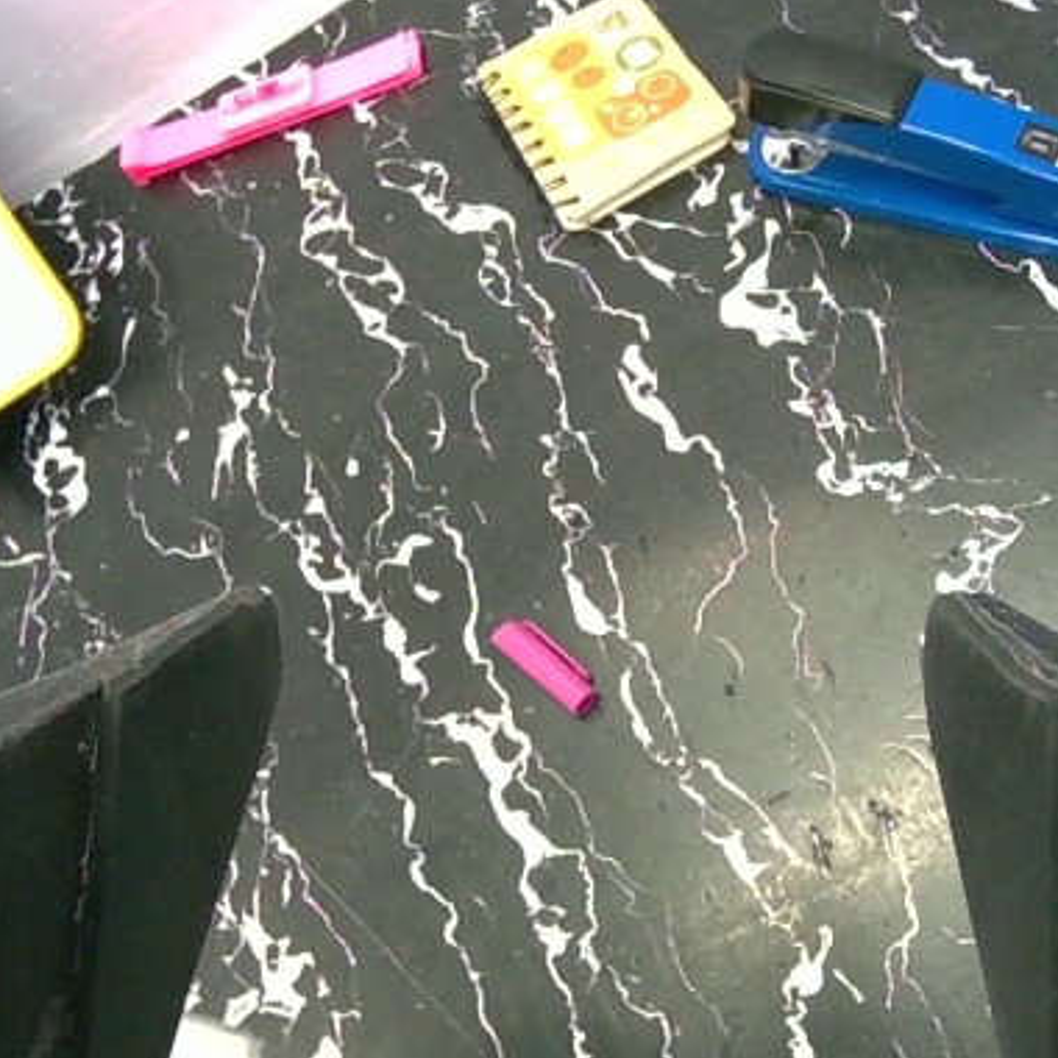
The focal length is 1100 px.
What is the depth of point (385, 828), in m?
0.377
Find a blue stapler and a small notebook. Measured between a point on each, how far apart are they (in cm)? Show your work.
Blue stapler: pixel (870, 137), depth ≈ 38.2 cm
Small notebook: pixel (605, 104), depth ≈ 46.4 cm
Difference in the image plane ≈ 10.5 cm
Depth difference = 46.4 - 38.2 = 8.2 cm
Straight-line distance = sqrt(difference in the image plane^2 + depth difference^2) = sqrt(10.5^2 + 8.2^2) = 13.3 cm
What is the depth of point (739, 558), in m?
0.380
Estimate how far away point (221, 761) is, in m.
0.126
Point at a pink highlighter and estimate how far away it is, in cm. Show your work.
Location: (519, 638)
Edge pixels: (502, 623), (593, 705)
Size in pixels = sqrt((593 - 502)^2 + (705 - 623)^2) = 122 px
Real size ≈ 4.4 cm
Depth = focal length * real size / size in pixels = 1100 * 4.4 / 122 = 39.7 cm
